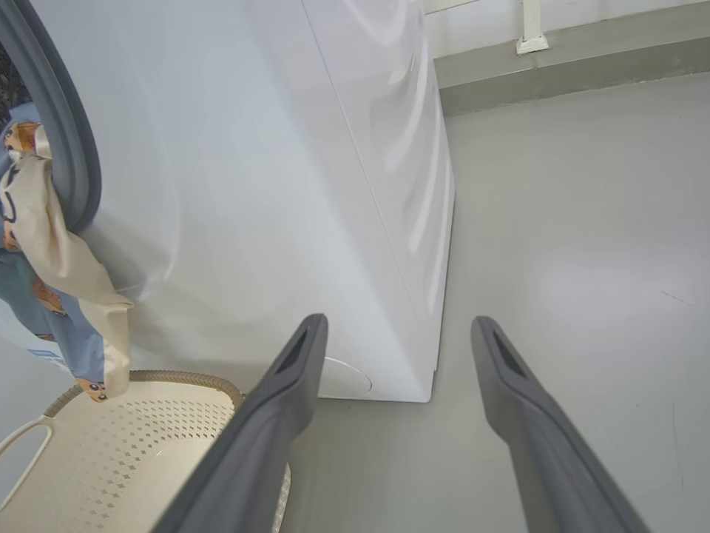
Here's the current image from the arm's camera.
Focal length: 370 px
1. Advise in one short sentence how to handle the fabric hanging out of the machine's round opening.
Grip the hanging fabric firmly and pull it out slowly so it doesn't snag on the rim.
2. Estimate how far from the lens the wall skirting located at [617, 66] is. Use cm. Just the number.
67.8
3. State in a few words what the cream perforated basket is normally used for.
Holding or carrying laundry
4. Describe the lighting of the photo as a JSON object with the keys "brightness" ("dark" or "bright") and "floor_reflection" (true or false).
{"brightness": "bright", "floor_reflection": true}
